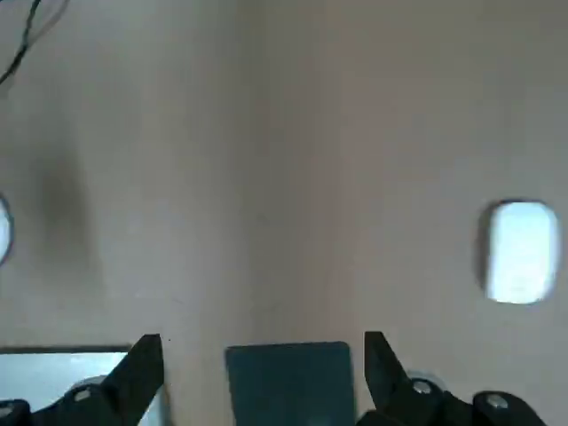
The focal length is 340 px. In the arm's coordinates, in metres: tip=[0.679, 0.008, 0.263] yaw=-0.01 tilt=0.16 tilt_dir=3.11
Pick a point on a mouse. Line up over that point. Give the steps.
Mouse: at (519, 251)
Where the gripper would land: (314, 236)
Gap right in the picture ≈ 0.219 m
Gap up in the picture ≈ -0.012 m
Picture right, in the arm's axes = (cos(yaw), sin(yaw)) = (cos(-0.01), sin(-0.01)) = (1.000, -0.010)
Picture up, in the arm's axes = (-sin(yaw), cos(yaw)) = (0.010, 1.000)
Move = gap right × picture right + gap up × picture up = 0.219 × (1.000, -0.010) + (-0.012) × (0.010, 1.000) = (0.219, -0.014) m
Target = tip + move = (0.679, 0.008) + (0.219, -0.014) = (0.898, -0.006) m
Length of the move = √(0.219² + (-0.014)²) = 0.219 m
Lined up before the move (within 0.02 m)? 0.219 ≥ 0.02, so no
